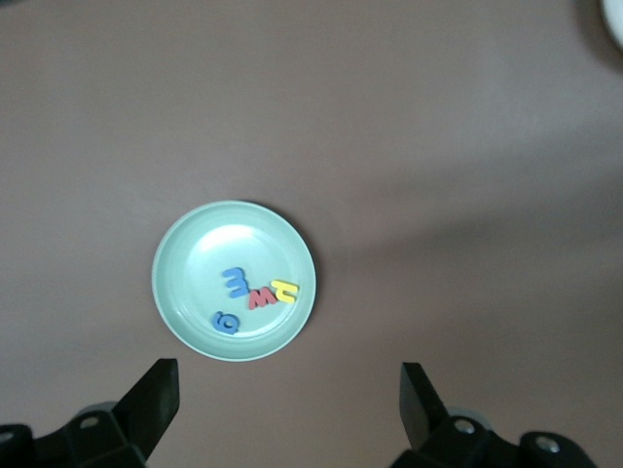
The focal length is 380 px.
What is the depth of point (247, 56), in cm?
45.3
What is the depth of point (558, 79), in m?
0.453
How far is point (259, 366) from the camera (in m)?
0.500
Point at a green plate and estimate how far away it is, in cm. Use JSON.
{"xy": [224, 236], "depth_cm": 47.4}
